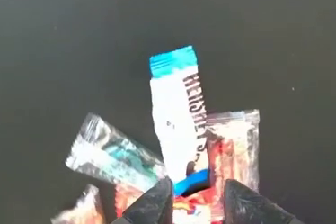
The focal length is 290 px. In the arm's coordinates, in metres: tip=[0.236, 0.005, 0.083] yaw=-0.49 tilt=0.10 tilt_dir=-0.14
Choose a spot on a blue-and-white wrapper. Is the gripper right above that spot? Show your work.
Blue-and-white wrapper: at (177, 106)
Spot straight below the gripper: (178, 133)
Offset right in the image ~ 0.000 m
Offset up in the image ~ 0.018 m
Image right, in the arm's axes = (cos(yaw), sin(yaw)) = (cos(-0.49), sin(-0.49)) = (0.882, -0.471)
Image up, in the arm's axes = (-sin(yaw), cos(yaw)) = (0.471, 0.882)
Move = offset right * image right + offset up * image up = 0.000 * (0.882, -0.471) + 0.018 * (0.471, 0.882) = (0.008, 0.016) m
Target = tip + move = (0.236, 0.005) + (0.008, 0.016) = (0.244, 0.021) m
Distance to move = sqrt(0.008**2 + 0.016**2) = 0.018 m
Lined up (within 0.02 m)? 0.018 < 0.02, so yes
